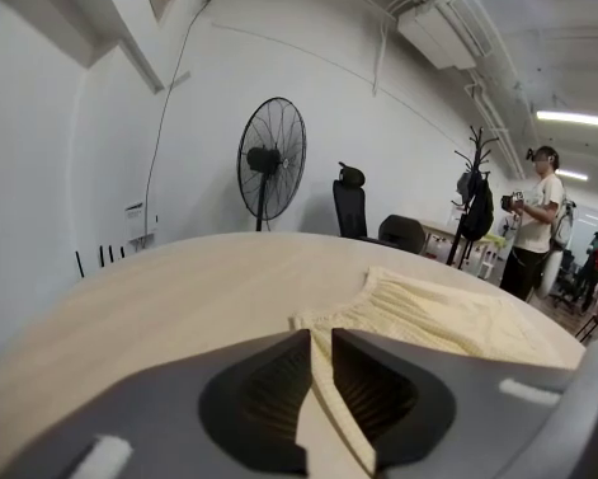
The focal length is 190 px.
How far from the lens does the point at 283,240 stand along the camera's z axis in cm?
62.4

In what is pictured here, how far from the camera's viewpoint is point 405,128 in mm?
1835

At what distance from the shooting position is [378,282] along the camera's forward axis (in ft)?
1.249

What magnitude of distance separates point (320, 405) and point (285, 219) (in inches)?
62.87

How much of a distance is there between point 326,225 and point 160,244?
4.833ft

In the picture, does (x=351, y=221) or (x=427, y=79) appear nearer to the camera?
(x=351, y=221)

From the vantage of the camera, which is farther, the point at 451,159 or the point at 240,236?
the point at 451,159

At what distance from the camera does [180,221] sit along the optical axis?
1.375 metres

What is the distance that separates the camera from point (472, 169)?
1104 mm

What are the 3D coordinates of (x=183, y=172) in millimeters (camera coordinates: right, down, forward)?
(-855, -484, 1269)

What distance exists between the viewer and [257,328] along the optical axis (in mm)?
252

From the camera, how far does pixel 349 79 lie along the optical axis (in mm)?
1440

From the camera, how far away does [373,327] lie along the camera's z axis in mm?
268

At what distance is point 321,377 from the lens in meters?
0.186

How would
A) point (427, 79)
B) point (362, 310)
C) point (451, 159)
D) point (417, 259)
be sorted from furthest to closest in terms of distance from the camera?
point (451, 159)
point (427, 79)
point (417, 259)
point (362, 310)

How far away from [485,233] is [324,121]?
1.678m

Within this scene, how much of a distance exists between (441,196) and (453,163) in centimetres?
62.7

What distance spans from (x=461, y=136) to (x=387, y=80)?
1.855 metres

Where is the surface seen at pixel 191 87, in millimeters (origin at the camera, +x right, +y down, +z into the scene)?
(-808, -1076, 1071)

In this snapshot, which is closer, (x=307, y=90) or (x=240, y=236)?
(x=240, y=236)

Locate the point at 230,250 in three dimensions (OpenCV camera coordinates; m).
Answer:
(-0.182, 0.030, 0.498)

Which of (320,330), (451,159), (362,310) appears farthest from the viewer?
(451,159)

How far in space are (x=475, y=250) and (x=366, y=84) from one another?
305.3 centimetres
